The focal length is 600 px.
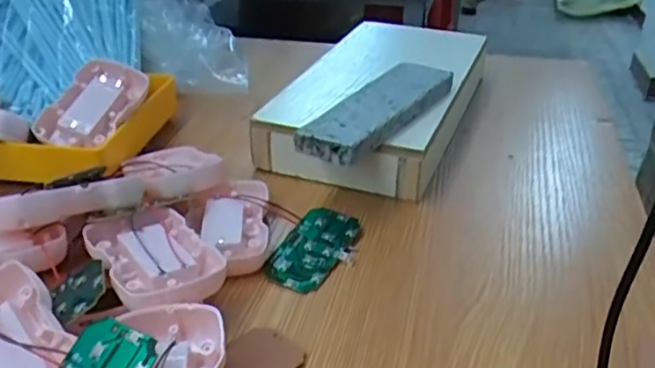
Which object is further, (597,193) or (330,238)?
(597,193)

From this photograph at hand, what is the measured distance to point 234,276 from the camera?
14.15 inches

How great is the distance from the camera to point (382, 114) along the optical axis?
1.383ft

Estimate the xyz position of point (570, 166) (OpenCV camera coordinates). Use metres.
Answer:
(0.194, -0.014, 0.479)

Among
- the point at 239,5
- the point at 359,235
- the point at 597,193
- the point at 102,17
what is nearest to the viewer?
the point at 359,235

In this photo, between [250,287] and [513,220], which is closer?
[250,287]

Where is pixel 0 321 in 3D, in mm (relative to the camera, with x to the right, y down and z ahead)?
(-151, 63, 277)

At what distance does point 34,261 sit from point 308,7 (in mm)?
982

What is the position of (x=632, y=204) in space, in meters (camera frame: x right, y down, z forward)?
(0.214, 0.015, 0.423)

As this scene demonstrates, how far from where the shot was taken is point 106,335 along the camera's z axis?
256mm

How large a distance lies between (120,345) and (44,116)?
10.18 inches

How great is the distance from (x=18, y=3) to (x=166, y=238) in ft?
1.02

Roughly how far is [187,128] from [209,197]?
0.17m

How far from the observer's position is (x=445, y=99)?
46.8 centimetres

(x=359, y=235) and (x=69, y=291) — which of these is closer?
(x=69, y=291)

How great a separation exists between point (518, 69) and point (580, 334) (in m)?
0.46

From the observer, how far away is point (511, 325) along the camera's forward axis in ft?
1.08

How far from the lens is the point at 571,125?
0.55 m

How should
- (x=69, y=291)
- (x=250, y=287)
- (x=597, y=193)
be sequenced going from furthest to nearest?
(x=597, y=193) > (x=250, y=287) > (x=69, y=291)

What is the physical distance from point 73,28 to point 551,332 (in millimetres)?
433

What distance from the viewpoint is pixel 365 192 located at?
1.462 feet

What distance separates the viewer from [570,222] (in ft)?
1.35

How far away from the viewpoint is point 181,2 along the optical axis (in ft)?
2.06
